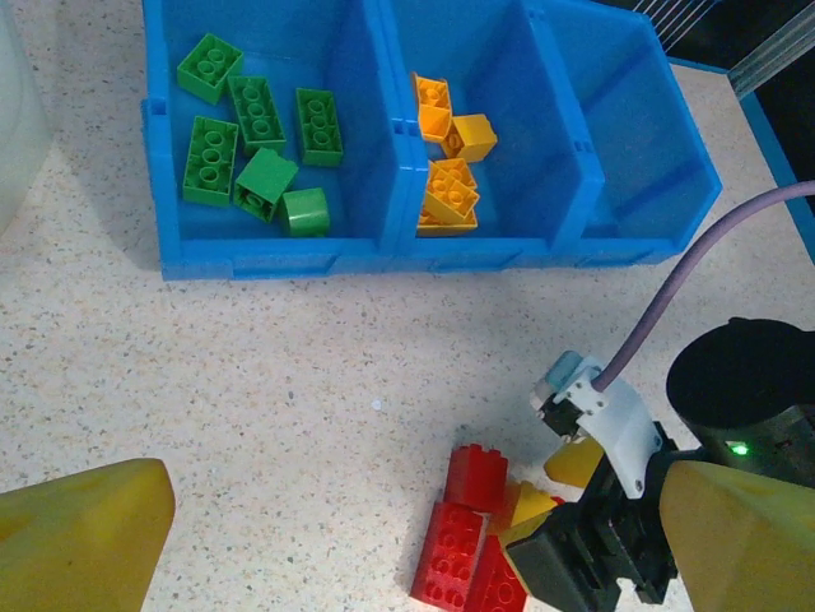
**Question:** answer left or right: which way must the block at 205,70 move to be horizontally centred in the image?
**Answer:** right

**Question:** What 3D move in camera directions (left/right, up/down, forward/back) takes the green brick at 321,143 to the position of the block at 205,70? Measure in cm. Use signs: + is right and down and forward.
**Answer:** [-9.1, -5.4, -1.7]

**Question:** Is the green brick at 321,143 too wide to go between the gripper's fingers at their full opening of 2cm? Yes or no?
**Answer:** yes

